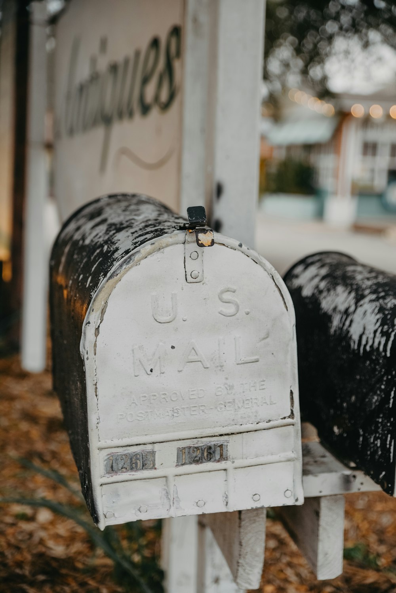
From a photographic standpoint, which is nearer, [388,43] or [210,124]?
[210,124]

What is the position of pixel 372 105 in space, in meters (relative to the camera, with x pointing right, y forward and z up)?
(4.79, 16.64, 5.26)

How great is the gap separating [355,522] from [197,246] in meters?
2.09

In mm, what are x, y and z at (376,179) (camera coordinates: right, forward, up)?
(5631, 19172, 3702)

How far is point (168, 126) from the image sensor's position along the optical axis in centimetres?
204

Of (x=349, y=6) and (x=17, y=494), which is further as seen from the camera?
(x=349, y=6)

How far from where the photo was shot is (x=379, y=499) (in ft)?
9.56

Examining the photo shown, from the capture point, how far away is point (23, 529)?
2463 mm

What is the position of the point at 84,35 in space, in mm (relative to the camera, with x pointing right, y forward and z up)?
(-582, 3119, 1342)

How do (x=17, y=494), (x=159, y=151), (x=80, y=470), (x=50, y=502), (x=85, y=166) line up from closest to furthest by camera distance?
(x=80, y=470) → (x=50, y=502) → (x=159, y=151) → (x=17, y=494) → (x=85, y=166)

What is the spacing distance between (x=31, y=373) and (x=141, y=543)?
2289mm

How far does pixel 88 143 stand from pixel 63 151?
2.52ft

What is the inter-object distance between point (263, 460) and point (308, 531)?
0.36 metres

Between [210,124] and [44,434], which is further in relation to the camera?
[44,434]

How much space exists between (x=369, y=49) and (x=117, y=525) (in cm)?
510

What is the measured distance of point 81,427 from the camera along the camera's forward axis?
1126mm

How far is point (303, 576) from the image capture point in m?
2.29

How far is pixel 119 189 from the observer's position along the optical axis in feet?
8.60

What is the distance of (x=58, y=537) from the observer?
2436mm

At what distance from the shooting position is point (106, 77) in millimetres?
2822

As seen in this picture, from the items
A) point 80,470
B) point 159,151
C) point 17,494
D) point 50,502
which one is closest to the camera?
point 80,470

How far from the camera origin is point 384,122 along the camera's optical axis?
61.6 ft

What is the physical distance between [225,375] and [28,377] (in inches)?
132
